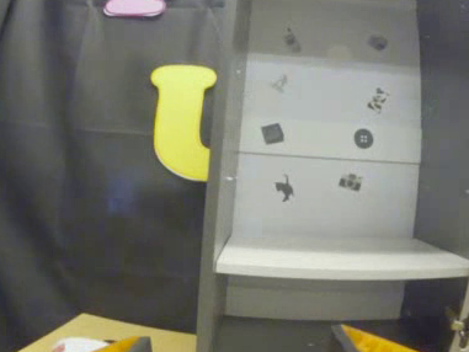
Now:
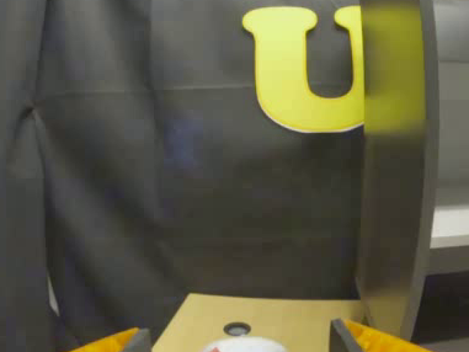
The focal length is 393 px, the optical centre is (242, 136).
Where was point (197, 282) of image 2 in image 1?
[89, 304]
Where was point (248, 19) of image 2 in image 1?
[156, 73]
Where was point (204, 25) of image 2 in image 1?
[120, 76]
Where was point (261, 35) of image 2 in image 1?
[165, 89]
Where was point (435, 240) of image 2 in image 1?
[218, 267]
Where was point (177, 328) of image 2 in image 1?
[54, 337]
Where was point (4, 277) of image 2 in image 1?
out of view
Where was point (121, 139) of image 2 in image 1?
[35, 167]
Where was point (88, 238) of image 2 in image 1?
out of view
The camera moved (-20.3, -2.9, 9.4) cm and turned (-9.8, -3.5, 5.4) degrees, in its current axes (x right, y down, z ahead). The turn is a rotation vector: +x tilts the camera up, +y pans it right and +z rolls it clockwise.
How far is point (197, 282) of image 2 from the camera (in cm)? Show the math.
Match in image 1: (89, 304)
Lens distortion: too large to triangulate
Depth by eye ≈ 88.7 cm
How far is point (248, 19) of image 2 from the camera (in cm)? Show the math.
Match in image 1: (156, 73)
Lens distortion: too large to triangulate
Depth by eye ≈ 86.3 cm
